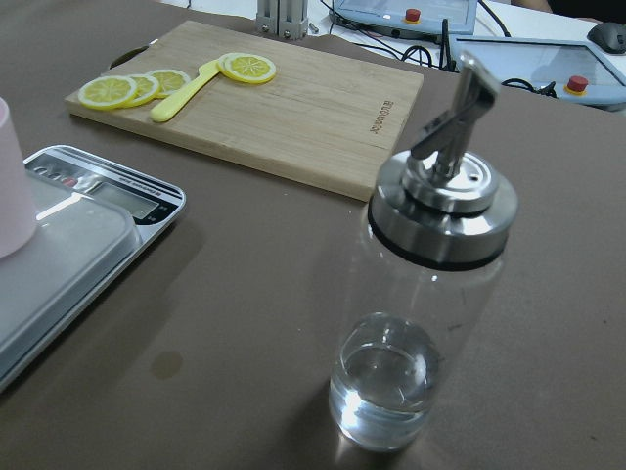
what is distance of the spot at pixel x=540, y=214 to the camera roughly 16.1 inches
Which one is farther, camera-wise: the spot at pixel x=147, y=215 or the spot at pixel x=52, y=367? the spot at pixel x=147, y=215
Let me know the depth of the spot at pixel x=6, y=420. roughly 9.9 inches
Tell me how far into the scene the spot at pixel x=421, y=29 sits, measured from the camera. roughly 35.1 inches
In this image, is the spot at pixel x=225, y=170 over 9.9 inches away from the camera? yes
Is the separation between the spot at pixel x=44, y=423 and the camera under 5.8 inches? no
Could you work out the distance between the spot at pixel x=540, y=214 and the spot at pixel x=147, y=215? roughly 13.3 inches
